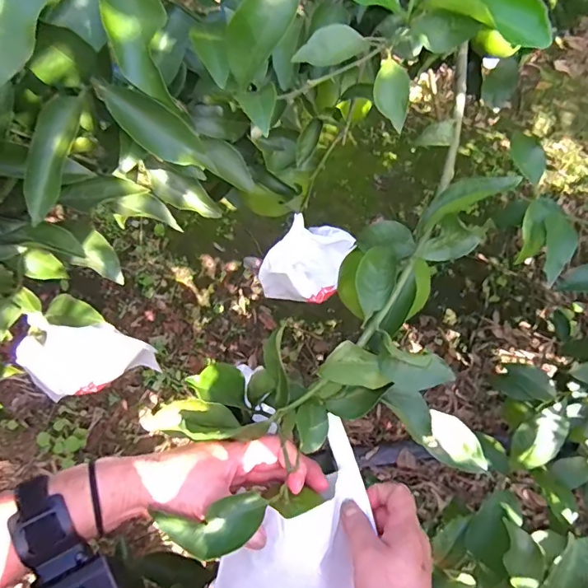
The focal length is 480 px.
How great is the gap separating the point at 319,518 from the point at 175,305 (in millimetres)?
1049

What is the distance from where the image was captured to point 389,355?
12.71 inches

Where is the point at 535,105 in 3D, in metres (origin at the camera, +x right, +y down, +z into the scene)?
(0.806, -0.628, 1.600)

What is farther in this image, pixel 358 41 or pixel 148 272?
pixel 148 272

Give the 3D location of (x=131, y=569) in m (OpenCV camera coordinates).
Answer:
(-0.164, 0.278, 0.485)

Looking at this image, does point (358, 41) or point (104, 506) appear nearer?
point (358, 41)

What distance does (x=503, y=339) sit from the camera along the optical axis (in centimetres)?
128.4

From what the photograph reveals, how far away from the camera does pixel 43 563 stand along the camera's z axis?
32.4 centimetres

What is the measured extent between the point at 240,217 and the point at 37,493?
44.24 inches

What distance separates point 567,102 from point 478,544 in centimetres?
158.4

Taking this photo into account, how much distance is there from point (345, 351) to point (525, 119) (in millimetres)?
1587

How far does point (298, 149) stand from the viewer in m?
0.372

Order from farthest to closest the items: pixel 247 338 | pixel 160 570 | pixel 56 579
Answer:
pixel 247 338 → pixel 160 570 → pixel 56 579

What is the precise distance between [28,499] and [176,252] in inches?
46.20

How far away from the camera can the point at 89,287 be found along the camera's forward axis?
53.18 inches

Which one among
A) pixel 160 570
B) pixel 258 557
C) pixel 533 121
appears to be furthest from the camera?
pixel 533 121

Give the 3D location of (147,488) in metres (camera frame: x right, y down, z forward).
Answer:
(-0.104, 0.138, 0.341)

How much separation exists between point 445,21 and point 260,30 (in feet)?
0.364

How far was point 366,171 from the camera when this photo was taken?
1479 mm

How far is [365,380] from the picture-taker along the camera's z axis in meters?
0.325

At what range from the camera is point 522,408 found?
664 mm

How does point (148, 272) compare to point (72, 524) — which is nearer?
point (72, 524)

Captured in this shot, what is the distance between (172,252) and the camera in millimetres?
1412
